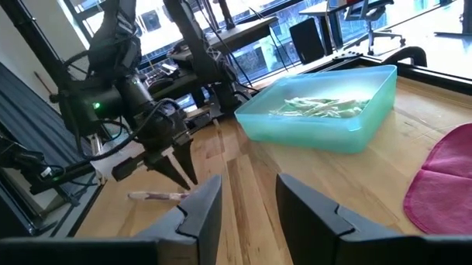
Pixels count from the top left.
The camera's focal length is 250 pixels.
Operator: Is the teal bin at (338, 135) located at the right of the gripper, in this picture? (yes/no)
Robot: Yes
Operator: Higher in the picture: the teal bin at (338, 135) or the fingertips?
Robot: In the picture, the teal bin at (338, 135) appears higher than the fingertips.
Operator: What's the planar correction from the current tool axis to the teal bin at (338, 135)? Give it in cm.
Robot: Move 15 centimetres right and 7 centimetres down.
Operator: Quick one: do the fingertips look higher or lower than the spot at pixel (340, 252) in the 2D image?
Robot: The fingertips are higher in the 2D image.
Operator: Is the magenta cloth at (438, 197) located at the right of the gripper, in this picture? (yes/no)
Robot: Yes
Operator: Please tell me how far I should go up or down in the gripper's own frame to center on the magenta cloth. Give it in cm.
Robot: About 10 centimetres down.
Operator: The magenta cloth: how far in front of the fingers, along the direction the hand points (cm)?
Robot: It's 13 centimetres.
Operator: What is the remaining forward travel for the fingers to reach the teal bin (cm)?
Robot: Roughly 26 centimetres ahead of the tips.
